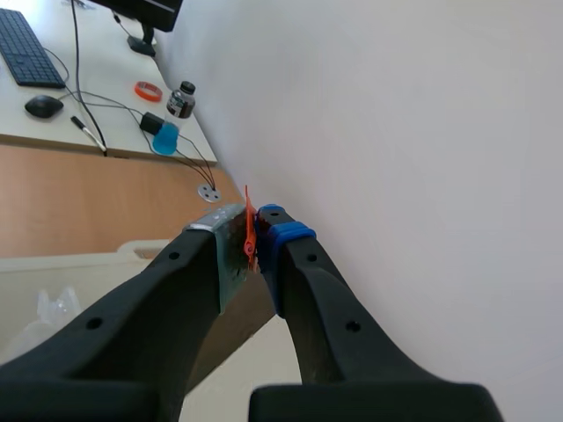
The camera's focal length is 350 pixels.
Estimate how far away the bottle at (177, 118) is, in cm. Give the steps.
Physical span ≈ 5.7 cm
Edge pixels: (165, 113), (184, 122)
Span in pixels = √((184 − 165)² + (122 − 113)²) = 21 px
Depth = focal length × physical span / span in pixels = 350 × 5.7 / 21 = 95.0 cm
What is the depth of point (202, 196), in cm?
97.9
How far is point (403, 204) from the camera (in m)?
0.676
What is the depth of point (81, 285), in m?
0.409
